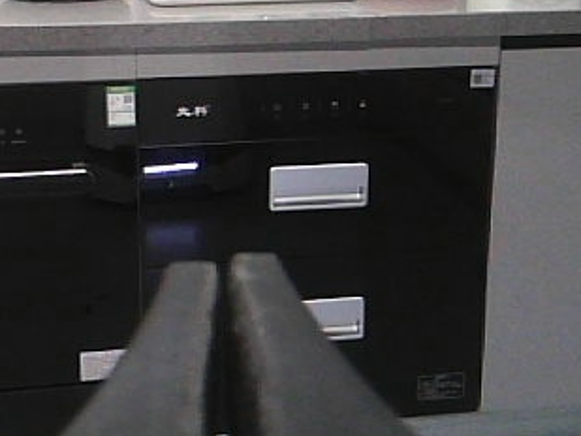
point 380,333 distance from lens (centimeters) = 165
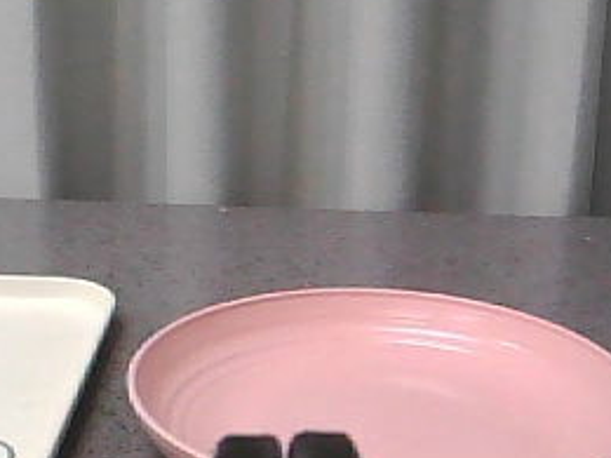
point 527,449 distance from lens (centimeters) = 44
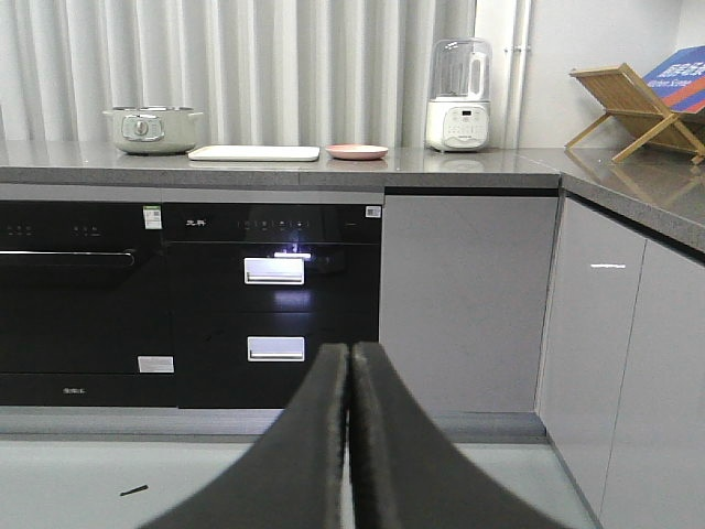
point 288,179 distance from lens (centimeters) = 138
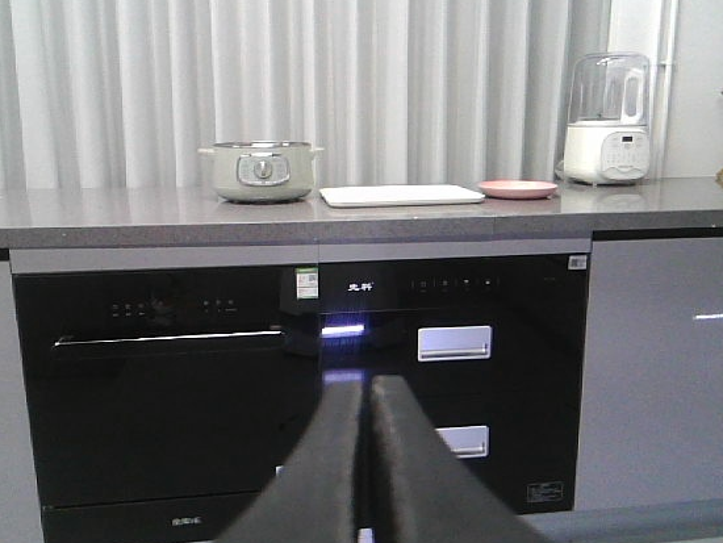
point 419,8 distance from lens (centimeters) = 186
